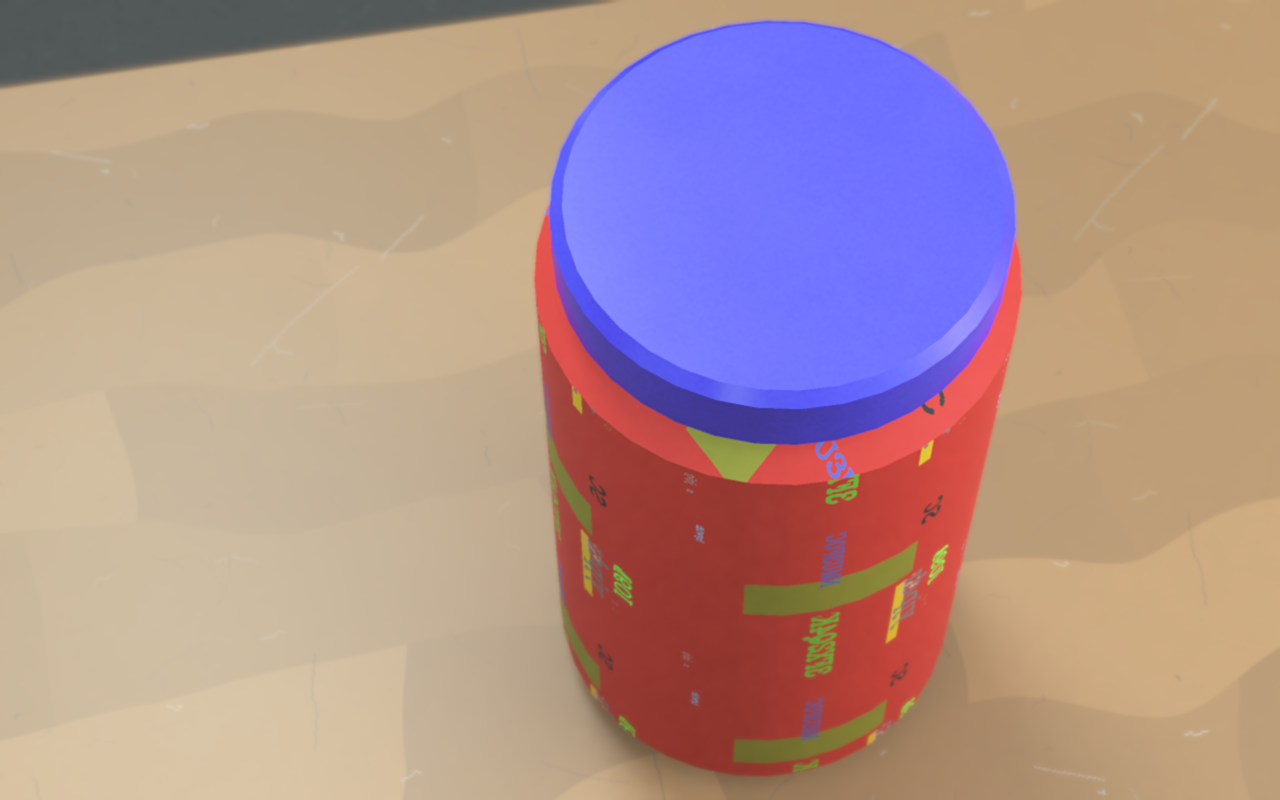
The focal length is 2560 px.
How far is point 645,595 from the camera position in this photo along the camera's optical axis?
439mm

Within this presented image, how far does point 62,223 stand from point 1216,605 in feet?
0.860

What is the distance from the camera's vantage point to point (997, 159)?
39.5 centimetres

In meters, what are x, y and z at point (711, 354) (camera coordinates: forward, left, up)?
(0.378, -0.011, 0.007)

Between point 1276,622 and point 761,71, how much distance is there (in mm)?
185

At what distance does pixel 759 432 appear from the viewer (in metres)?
0.382

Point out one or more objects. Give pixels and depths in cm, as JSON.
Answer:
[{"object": "jar", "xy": [770, 385], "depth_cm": 37.5}]

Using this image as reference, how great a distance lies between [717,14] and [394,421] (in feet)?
0.422

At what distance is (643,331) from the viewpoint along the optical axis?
0.380 metres

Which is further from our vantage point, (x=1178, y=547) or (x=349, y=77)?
(x=349, y=77)

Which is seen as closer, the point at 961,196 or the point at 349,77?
the point at 961,196

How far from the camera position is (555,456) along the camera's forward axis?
1.435 feet

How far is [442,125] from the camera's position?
0.579 meters

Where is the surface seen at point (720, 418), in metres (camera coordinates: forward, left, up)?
(0.381, -0.012, -0.003)

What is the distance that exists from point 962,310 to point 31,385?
0.797ft

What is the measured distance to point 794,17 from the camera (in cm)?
59.4

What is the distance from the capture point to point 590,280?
1.261ft

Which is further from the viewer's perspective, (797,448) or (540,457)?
(540,457)
